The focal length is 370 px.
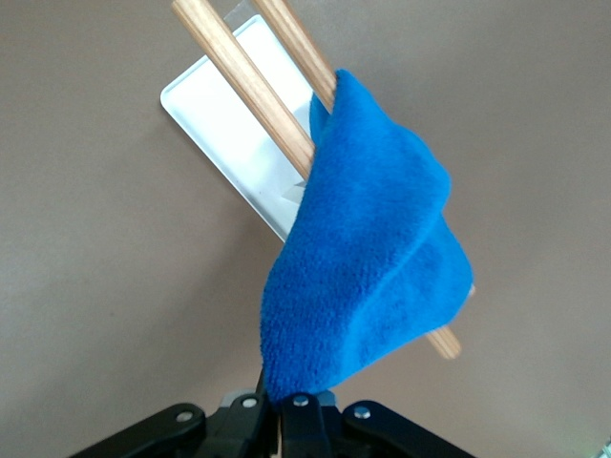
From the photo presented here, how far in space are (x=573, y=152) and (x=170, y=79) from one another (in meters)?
0.401

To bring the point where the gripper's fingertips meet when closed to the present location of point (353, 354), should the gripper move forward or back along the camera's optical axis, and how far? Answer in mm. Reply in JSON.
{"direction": "back", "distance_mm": 29}

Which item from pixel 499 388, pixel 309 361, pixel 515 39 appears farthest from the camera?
pixel 499 388

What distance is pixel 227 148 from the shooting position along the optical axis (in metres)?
0.294

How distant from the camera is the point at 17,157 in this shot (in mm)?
259

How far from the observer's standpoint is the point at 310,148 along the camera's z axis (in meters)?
0.177

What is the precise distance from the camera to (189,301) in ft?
1.007

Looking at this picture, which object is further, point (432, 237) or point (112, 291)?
point (112, 291)

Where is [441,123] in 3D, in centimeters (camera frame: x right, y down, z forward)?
(12.4, -10.2, 34.2)

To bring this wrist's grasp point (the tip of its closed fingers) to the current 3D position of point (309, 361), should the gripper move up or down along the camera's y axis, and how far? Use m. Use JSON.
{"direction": "up", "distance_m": 0.019}

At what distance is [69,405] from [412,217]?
0.312m

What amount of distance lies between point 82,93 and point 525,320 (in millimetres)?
472

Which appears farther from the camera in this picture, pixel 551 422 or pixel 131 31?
pixel 551 422

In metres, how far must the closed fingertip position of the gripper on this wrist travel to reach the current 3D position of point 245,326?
0.166

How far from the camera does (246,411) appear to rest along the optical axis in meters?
0.113

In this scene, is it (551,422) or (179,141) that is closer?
(179,141)

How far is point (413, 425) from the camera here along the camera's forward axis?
4.08 inches

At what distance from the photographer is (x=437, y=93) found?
1.103 feet

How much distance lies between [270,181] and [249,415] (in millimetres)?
219

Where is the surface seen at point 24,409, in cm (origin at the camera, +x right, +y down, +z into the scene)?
(-22.1, 13.8, 28.7)

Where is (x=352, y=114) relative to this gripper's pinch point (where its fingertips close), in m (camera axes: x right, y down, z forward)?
(0.032, -0.119, 0.014)

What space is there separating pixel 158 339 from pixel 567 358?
454 millimetres

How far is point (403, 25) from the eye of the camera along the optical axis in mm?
318

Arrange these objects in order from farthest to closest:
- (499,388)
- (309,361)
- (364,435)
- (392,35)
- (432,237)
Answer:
(499,388)
(392,35)
(432,237)
(309,361)
(364,435)

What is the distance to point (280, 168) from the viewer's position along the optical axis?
0.307 m

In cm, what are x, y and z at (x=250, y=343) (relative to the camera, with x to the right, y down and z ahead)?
(-5.1, 9.7, 32.7)

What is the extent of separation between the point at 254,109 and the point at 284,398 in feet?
0.397
